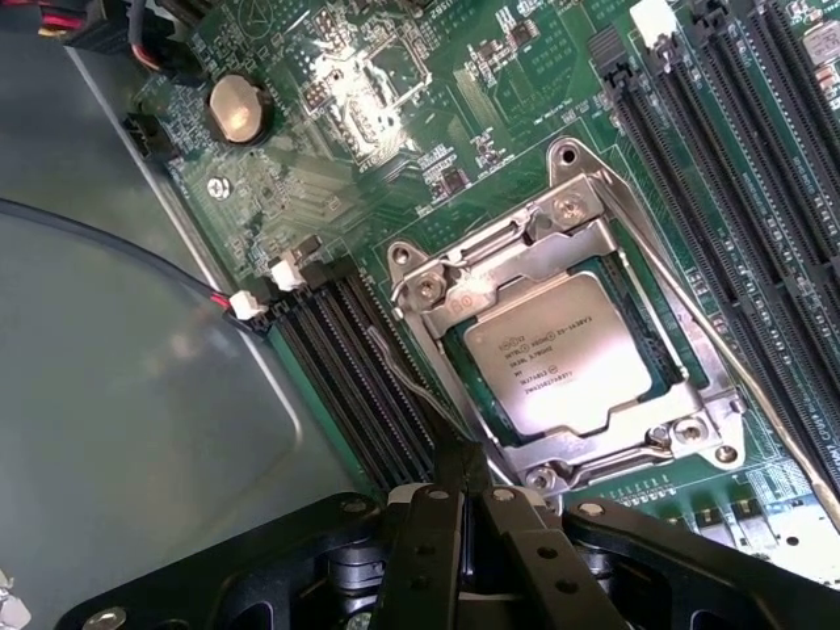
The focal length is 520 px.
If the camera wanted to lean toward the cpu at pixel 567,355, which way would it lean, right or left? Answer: right
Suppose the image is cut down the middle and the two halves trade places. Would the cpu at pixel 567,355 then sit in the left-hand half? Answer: yes
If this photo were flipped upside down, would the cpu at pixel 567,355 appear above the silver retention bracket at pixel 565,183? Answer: yes
